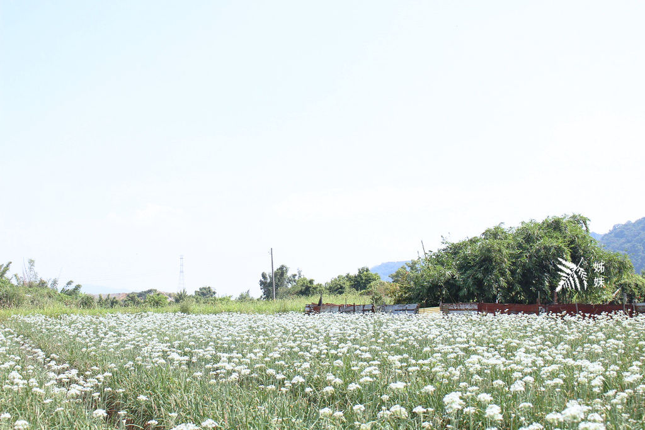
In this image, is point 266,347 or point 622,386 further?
point 266,347

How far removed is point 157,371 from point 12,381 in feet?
7.38

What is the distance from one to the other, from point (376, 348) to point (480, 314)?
7.96 m

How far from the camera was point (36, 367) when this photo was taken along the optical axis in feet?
27.3

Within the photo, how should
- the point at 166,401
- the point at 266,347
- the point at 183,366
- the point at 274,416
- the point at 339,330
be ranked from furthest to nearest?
the point at 339,330, the point at 266,347, the point at 183,366, the point at 166,401, the point at 274,416

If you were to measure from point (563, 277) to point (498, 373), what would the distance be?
15.9 metres

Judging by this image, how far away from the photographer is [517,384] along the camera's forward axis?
4.58m

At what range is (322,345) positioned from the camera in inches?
327

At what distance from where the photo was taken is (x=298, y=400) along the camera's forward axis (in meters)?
5.45

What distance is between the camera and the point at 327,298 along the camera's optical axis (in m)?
28.7

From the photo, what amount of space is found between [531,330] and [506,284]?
903 centimetres

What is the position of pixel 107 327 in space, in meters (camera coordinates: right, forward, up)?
(-6.08, 14.07, -3.17)

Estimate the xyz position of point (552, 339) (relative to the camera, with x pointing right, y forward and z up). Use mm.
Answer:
(4667, 10117, -2522)

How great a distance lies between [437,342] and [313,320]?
200 inches

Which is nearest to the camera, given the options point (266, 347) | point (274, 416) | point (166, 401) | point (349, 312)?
point (274, 416)

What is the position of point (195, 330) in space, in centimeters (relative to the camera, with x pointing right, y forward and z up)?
(-298, 1169, -272)

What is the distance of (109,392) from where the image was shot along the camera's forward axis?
739 centimetres

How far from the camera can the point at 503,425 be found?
4.75 metres

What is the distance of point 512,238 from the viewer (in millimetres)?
22125

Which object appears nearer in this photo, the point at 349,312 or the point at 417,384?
the point at 417,384

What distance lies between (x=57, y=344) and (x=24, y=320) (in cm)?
865

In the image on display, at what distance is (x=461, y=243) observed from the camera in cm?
2312
